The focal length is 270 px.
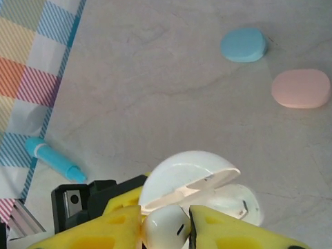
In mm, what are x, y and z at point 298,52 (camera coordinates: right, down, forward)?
(158, -86, 323)

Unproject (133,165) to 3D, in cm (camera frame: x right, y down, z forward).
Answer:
(-5.5, 6.9, 46.3)

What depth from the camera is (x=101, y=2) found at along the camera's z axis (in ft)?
2.079

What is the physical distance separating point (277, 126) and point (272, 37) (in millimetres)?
117

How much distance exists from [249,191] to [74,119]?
552 millimetres

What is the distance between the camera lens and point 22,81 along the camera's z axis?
67.0 centimetres

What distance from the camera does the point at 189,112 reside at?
1.342 feet

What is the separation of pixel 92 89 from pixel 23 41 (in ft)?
0.782

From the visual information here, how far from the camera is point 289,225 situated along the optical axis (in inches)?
11.66

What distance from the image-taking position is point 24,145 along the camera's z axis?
707 millimetres

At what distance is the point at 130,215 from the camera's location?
3.21 inches

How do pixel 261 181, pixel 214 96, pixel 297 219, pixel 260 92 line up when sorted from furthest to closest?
pixel 214 96 → pixel 260 92 → pixel 261 181 → pixel 297 219

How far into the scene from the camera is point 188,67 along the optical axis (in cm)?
42.8

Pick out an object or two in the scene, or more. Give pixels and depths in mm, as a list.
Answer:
- bench (185, 54): 436 mm

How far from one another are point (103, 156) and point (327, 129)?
14.82 inches

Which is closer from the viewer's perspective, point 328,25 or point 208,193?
point 208,193

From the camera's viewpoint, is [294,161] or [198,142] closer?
[294,161]

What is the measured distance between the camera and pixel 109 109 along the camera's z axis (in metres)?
0.535
